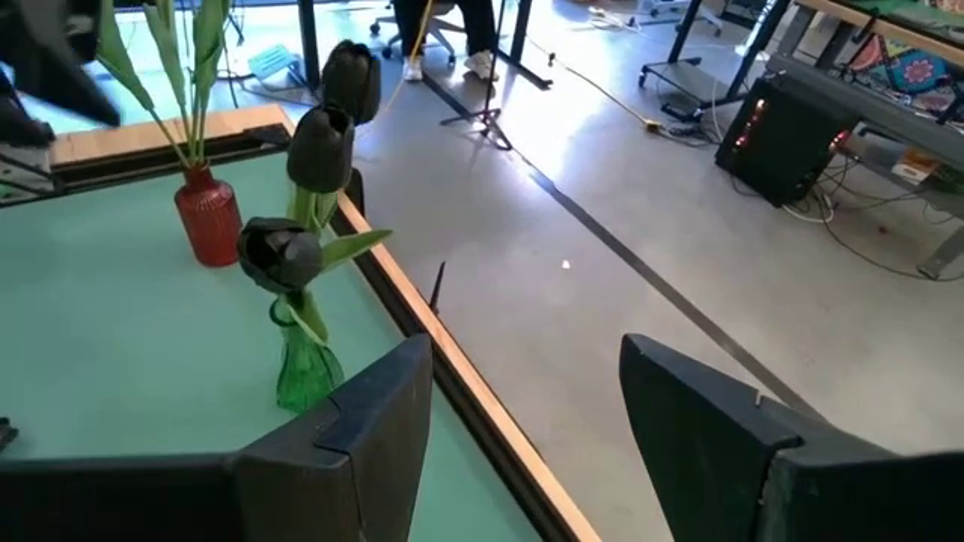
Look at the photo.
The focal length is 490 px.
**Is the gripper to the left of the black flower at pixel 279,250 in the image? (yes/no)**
no

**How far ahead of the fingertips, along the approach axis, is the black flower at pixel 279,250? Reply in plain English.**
The fingertips would draw even with the black flower at pixel 279,250 after a forward move of 9.4 cm.

